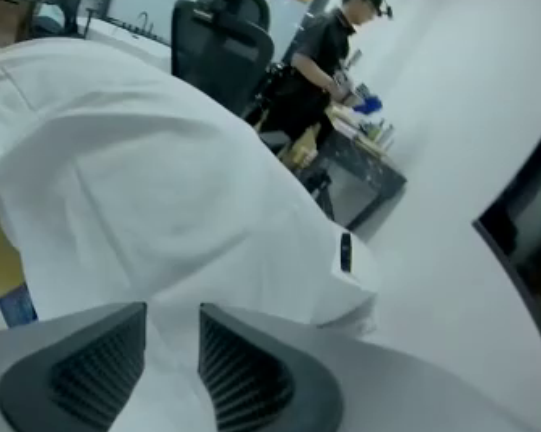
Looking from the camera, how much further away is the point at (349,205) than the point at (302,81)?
0.35 metres
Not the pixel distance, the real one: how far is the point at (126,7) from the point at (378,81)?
3.01 metres
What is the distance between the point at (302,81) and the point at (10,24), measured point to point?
2.80 metres
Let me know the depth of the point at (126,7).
2.00 metres
